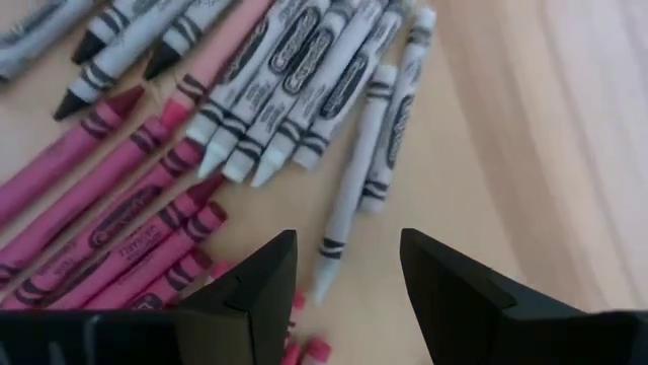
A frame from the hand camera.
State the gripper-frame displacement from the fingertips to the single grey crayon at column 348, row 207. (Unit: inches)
Left: 0.0 in, then up: 0.1 in, then forward: 0.8 in.
